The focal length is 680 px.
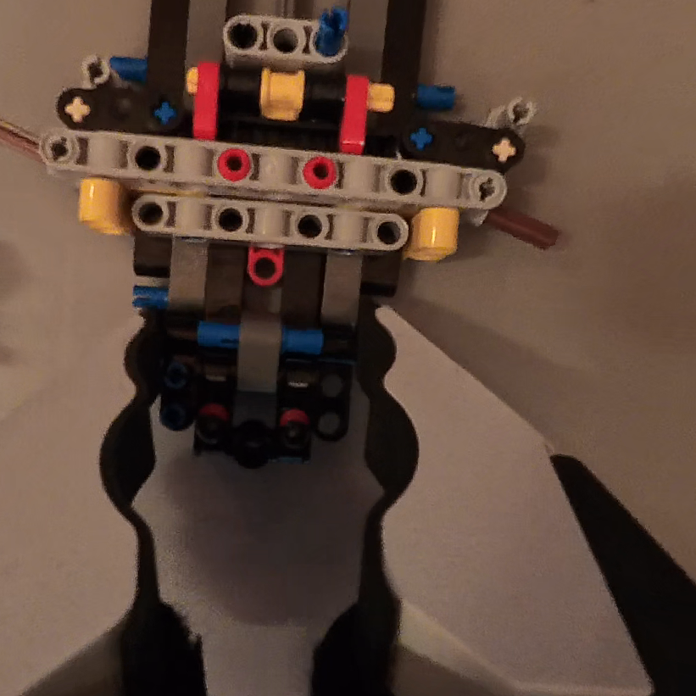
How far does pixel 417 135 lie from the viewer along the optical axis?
13.6cm

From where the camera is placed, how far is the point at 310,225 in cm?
14.0

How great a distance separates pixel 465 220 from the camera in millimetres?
161

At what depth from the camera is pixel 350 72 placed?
0.14 metres

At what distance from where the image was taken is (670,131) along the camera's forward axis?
16.7cm

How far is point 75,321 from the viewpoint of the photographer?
15.1 centimetres
